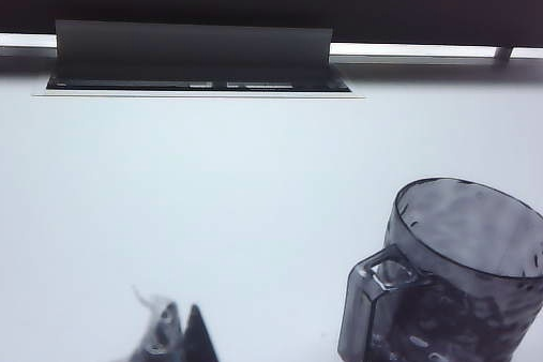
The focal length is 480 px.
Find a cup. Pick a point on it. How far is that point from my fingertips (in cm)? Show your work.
Where the fingertips would meet: pixel (180, 324), depth ~ 9.5 cm
Cup: pixel (454, 285), depth ~ 21.2 cm
Ahead = object depth - fingertip depth = 21.2 - 9.5 = 11.7 cm
Right of the fingertips ~ 10.8 cm
Down from the fingertips ~ 3.0 cm
Distance = sqrt(ahead**2 + right**2 + down**2) = sqrt(11.7**2 + 10.8**2 + 3.0**2) = 16.2 cm
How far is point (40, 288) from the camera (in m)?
0.299
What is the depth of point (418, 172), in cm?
45.4
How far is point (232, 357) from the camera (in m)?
0.268
